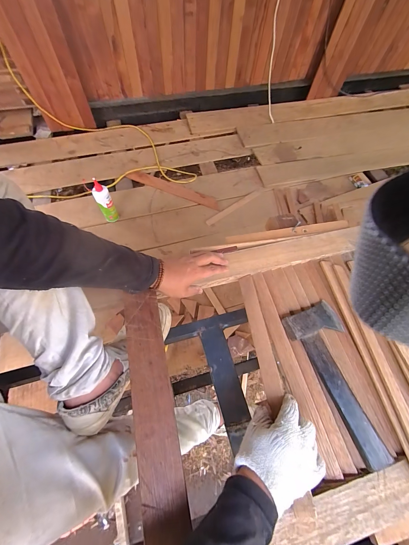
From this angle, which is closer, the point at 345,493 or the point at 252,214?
the point at 345,493

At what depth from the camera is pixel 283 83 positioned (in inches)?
64.04

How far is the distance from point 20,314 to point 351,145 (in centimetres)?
188.2

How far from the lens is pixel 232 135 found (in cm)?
150.0

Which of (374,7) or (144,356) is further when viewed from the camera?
(374,7)

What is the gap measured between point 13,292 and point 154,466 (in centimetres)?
34.1

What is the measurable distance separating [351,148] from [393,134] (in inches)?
15.57

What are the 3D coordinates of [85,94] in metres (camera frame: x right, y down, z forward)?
(-0.666, -0.998, 1.312)

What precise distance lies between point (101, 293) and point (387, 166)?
1.741m

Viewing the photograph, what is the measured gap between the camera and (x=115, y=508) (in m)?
1.171

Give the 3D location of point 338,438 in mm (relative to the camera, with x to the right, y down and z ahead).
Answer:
(227, 283, 397)

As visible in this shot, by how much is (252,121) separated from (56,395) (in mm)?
1749

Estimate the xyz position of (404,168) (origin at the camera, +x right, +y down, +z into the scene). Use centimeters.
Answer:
(119.1, -62.2, 139.4)

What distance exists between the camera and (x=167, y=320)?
540mm

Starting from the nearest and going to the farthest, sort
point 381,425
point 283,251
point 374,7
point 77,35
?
point 381,425 → point 283,251 → point 77,35 → point 374,7

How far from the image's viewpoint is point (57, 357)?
38.7 cm

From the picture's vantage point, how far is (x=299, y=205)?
1267mm

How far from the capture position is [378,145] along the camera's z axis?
1.528 metres

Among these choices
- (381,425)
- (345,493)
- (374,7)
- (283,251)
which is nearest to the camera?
(345,493)

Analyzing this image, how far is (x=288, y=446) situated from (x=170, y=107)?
1.813m

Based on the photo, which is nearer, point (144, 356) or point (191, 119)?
point (144, 356)

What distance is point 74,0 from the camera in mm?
1012

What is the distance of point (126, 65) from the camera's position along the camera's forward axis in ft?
4.220
